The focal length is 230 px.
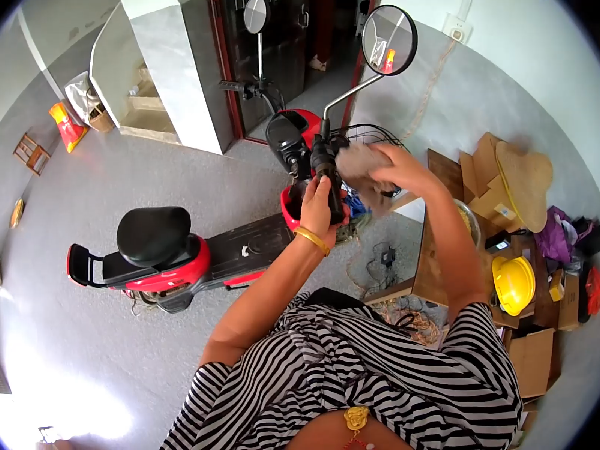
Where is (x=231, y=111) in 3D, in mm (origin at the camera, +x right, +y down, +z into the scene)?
(-454, -768, 1369)

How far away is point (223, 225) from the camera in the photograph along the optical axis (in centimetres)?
135.8

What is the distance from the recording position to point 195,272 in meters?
0.912

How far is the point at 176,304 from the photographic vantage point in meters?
0.921

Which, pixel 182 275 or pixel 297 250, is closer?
pixel 297 250

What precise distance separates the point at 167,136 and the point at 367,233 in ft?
5.306

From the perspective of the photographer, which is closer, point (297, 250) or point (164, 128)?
point (297, 250)

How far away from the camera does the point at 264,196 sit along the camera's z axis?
56.37 inches

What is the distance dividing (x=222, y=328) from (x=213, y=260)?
73.1cm

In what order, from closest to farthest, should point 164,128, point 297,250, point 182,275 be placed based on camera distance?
point 297,250 → point 182,275 → point 164,128

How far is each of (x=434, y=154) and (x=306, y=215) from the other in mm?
913

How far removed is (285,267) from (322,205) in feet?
0.332

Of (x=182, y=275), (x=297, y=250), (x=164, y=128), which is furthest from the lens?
(x=164, y=128)

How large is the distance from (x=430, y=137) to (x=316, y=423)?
1088 mm

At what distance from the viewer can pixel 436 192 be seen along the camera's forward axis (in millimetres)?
290

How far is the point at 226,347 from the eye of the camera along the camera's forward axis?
281 mm

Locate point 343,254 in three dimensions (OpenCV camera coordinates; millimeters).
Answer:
(260, 175, 1336)

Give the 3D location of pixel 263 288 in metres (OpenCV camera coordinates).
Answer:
(-0.051, 0.089, 0.312)

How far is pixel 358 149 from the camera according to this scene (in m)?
0.338

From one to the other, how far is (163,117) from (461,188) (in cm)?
185.9

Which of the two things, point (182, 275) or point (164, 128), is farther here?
point (164, 128)

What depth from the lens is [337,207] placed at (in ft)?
1.141

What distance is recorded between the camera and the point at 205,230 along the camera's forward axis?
4.463ft
